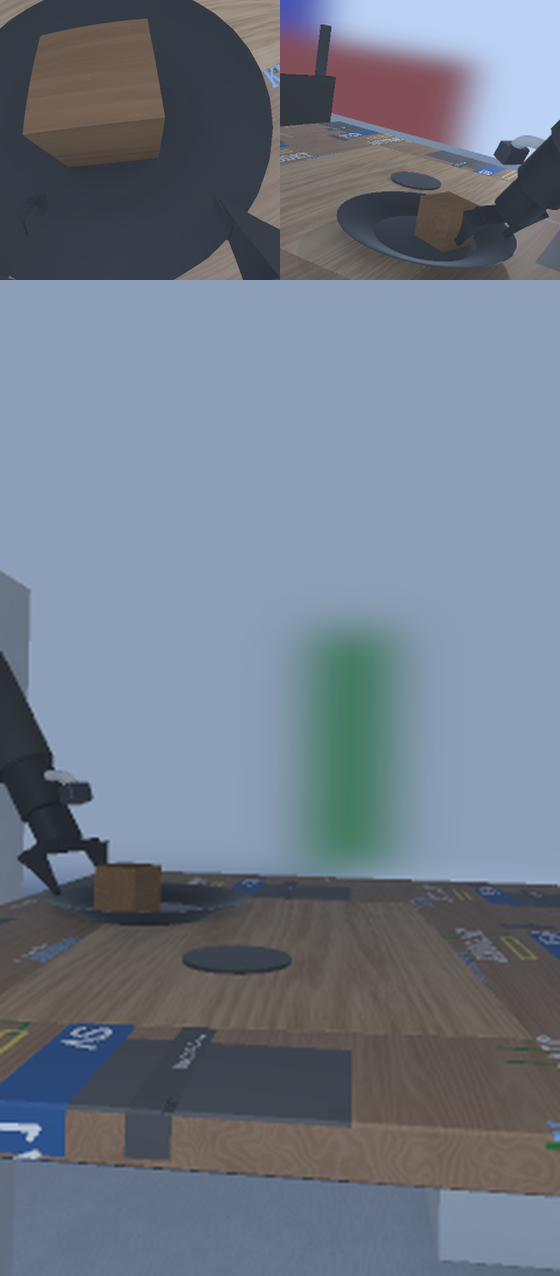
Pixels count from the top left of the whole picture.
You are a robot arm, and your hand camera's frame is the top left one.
camera proximity the block at 95,95 vs the plate at 120,197: block
range the block at 95,95 to the surface at 238,145 (m): 0.087
depth of the surface at 270,19 (m): 0.184
shallower of the surface at 23,100 and the surface at 238,145: surface at 238,145
